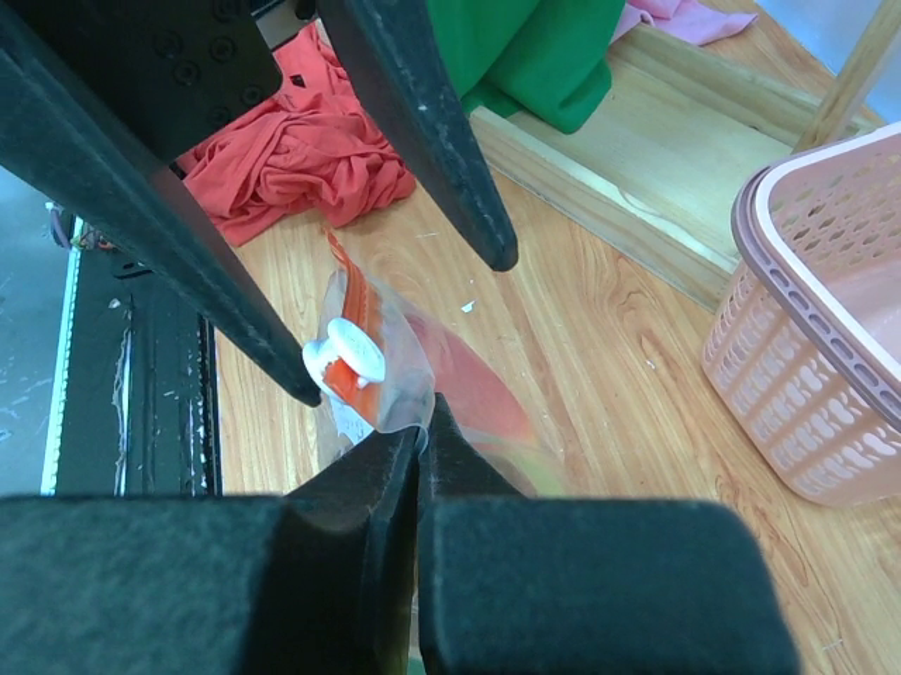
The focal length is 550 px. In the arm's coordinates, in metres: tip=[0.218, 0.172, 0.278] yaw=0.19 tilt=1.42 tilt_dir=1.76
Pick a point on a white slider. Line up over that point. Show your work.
White slider: pixel (345, 343)
Going straight down, the gripper lands at: (453, 565)
Gap right in the picture ≈ -0.011 m
Gap up in the picture ≈ -0.007 m, after correcting for the viewing angle (in raw pixels, the point is above the landing spot)
Picture right, in the arm's axes = (cos(yaw), sin(yaw)) = (cos(0.19), sin(0.19)) = (0.982, 0.189)
Picture up, in the arm's axes = (-sin(yaw), cos(yaw)) = (-0.189, 0.982)
Move = gap right · picture right + gap up · picture up = -0.011 · (0.982, 0.189) + (-0.007) · (-0.189, 0.982) = (-0.009, -0.009) m
Goal = tip + move = (0.218, 0.172) + (-0.009, -0.009) = (0.209, 0.163) m
Length of the move = √((-0.009)² + (-0.009)²) = 0.013 m
Already lined up (within 0.02 m)? 0.013 < 0.02, so yes
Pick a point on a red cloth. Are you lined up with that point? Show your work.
Red cloth: pixel (307, 148)
Going straight down, the gripper lands at: (453, 565)
Gap right in the picture ≈ -0.130 m
Gap up in the picture ≈ 0.354 m
Picture right, in the arm's axes = (cos(yaw), sin(yaw)) = (cos(0.19), sin(0.19)) = (0.982, 0.189)
Picture up, in the arm's axes = (-sin(yaw), cos(yaw)) = (-0.189, 0.982)
Move = gap right · picture right + gap up · picture up = -0.130 · (0.982, 0.189) + 0.354 · (-0.189, 0.982) = (-0.195, 0.323) m
Goal = tip + move = (0.218, 0.172) + (-0.195, 0.323) = (0.023, 0.495) m
Length of the move = √((-0.195)² + 0.323²) = 0.377 m
Lined up (within 0.02 m)? 0.377 ≥ 0.02, so no
